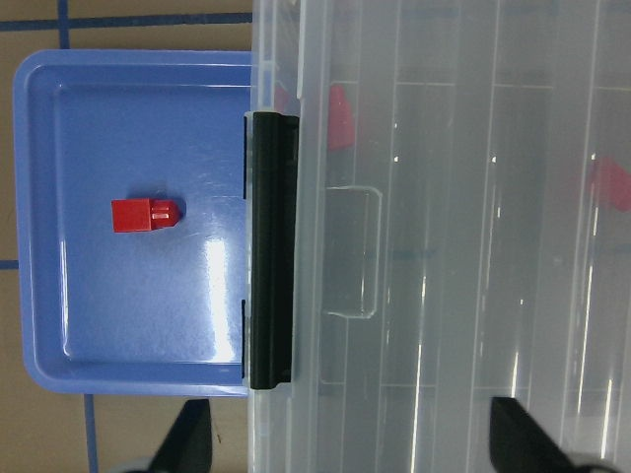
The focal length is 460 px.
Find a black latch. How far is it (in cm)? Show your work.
Pixel: (274, 130)
Edges: (267, 389), (276, 113)
Size in pixels = √((276 − 267)² + (389 − 113)²) = 276 px
Physical size ≈ 17.8 cm
Distance = focal length × physical size / size in pixels = 460 × 17.8 / 276 = 29.7 cm
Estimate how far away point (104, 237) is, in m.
0.47
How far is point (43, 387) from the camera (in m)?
0.46
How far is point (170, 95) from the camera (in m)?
0.46
